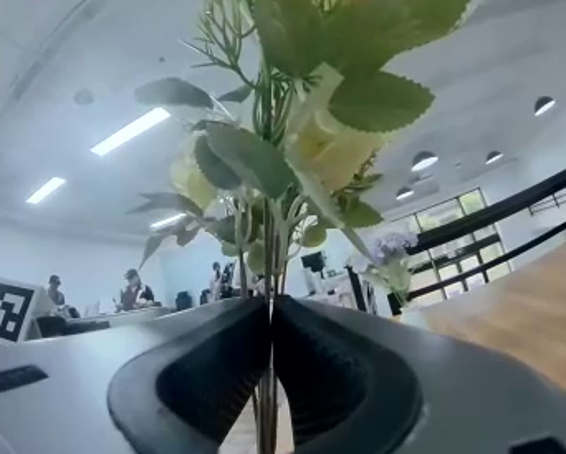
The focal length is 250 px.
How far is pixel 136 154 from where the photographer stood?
145.13 inches

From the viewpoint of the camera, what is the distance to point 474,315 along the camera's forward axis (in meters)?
0.611

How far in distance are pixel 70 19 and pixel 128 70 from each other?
0.950 m

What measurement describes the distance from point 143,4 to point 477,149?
7.827 m

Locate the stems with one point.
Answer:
[270,415]

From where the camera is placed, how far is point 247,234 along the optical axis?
0.119 meters

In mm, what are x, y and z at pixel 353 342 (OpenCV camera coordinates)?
(23, 39, 82)

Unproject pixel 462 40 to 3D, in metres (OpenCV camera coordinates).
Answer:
(3.025, -2.844, 2.854)

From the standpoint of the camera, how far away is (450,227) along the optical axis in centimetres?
101.7

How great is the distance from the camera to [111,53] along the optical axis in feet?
6.347

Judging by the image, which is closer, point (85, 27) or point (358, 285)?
point (358, 285)

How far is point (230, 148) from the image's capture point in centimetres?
9.7

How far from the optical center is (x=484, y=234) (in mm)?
6259

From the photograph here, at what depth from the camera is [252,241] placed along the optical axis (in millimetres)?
120

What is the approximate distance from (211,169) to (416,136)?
615.9 cm

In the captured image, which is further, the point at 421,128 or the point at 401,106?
the point at 421,128

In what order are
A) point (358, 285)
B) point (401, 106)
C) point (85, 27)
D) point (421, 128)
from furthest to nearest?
point (421, 128), point (85, 27), point (358, 285), point (401, 106)

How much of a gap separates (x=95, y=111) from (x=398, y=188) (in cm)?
715.7
